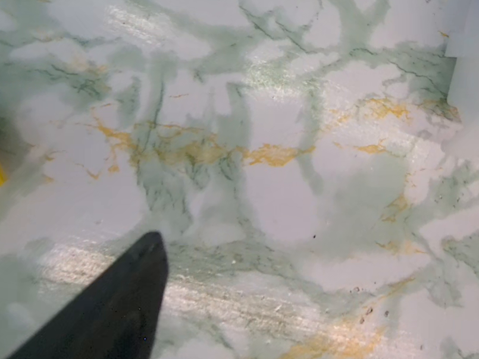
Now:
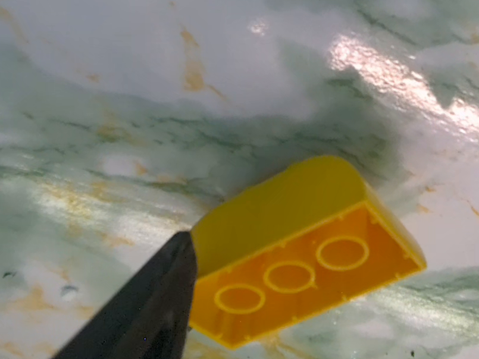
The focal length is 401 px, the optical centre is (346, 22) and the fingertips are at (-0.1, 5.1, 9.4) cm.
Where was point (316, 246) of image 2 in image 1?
out of view
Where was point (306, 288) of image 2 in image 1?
out of view
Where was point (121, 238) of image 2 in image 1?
out of view
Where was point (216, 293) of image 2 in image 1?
out of view
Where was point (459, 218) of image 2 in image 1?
[81, 184]
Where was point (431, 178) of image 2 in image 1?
[47, 147]
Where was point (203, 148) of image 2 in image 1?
out of view
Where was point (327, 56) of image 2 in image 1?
out of view
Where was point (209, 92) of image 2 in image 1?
out of view
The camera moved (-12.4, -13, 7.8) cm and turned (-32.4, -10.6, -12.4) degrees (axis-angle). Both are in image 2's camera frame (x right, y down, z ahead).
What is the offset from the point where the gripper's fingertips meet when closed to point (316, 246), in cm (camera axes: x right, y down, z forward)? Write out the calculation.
Same point in image 1: out of view, so can't triangulate
Estimated depth ≈ 9.9 cm
Right of the camera ≈ -0.8 cm
Down from the camera ≈ 5.2 cm
Offset = (right, down, depth) − fingertips = (-0.8, 5.2, 9.9) − (-0.1, 5.1, 9.4) = (-0.7, 0.1, 0.5) cm
Between the fingers? yes
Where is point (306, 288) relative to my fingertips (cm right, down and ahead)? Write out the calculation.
Same point in image 1: out of view, so can't triangulate
Estimated depth ≈ 10.3 cm
Right of the camera ≈ -1.1 cm
Down from the camera ≈ 6.4 cm
Offset = (right, down, depth) − fingertips = (-1.1, 6.4, 10.3) − (-0.1, 5.1, 9.4) = (-1.0, 1.3, 0.9) cm
Between the fingers? maybe
